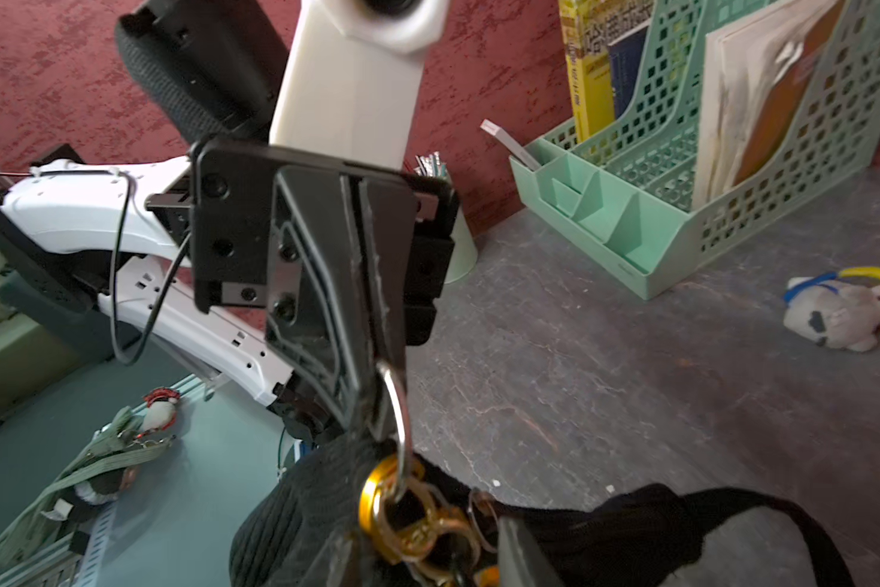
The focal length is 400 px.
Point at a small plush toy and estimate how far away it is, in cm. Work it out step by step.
Position in the image: (834, 313)
Edges: (847, 268), (847, 348)
Apparent span = 348 - 268 = 80 px
True span: about 7.4 cm
Distance = focal length * true span / apparent span = 400 * 7.4 / 80 = 37.0 cm
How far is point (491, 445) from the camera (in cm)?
47.7
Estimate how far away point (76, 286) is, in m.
0.37
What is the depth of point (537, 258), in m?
0.65
